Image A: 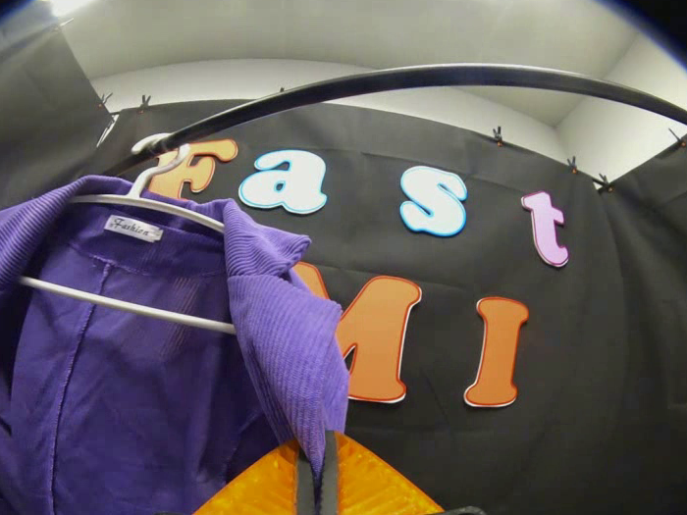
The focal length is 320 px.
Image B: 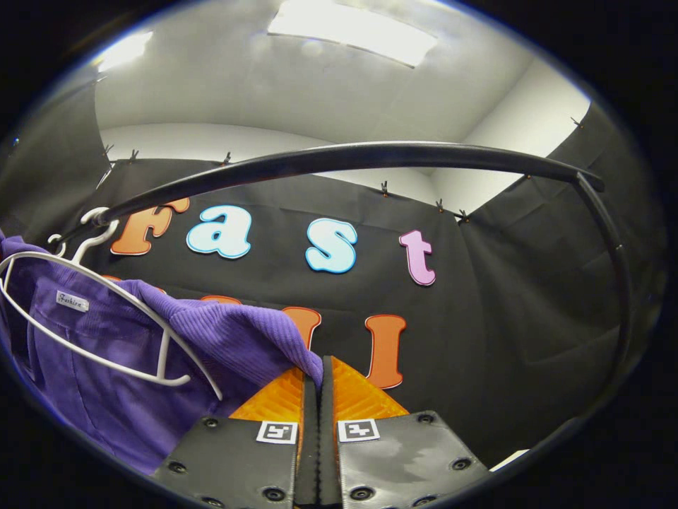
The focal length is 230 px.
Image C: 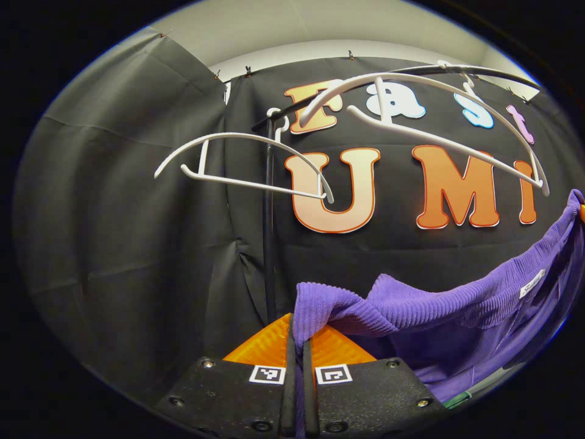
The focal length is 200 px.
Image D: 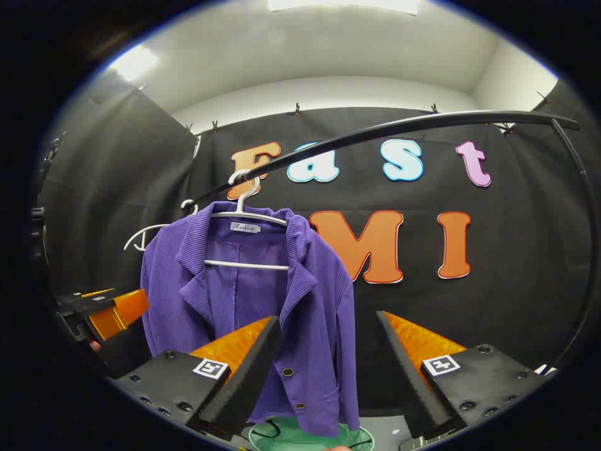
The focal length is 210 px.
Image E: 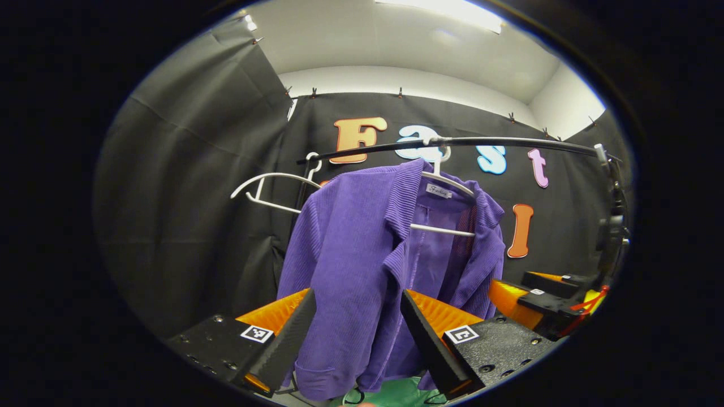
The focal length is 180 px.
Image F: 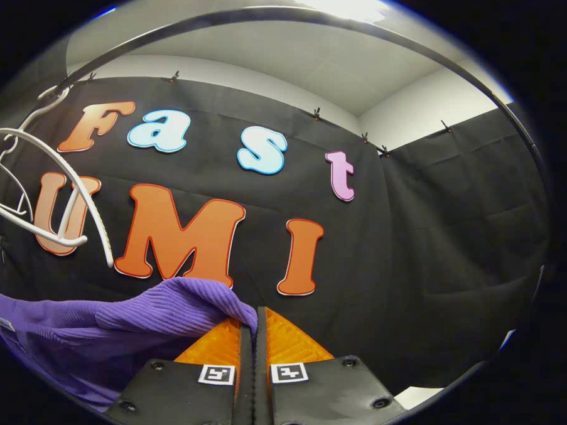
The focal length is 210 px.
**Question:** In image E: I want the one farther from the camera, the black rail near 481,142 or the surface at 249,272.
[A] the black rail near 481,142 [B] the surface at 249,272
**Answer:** [B] the surface at 249,272

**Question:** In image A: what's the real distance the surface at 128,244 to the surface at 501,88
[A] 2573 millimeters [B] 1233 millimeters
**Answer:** [A] 2573 millimeters

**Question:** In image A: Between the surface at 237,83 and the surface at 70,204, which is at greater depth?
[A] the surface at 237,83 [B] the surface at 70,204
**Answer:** [A] the surface at 237,83

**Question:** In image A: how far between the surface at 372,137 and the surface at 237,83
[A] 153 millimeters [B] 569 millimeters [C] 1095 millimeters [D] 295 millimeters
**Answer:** [C] 1095 millimeters

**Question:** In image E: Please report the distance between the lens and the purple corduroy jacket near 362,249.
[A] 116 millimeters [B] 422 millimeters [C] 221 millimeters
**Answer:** [C] 221 millimeters

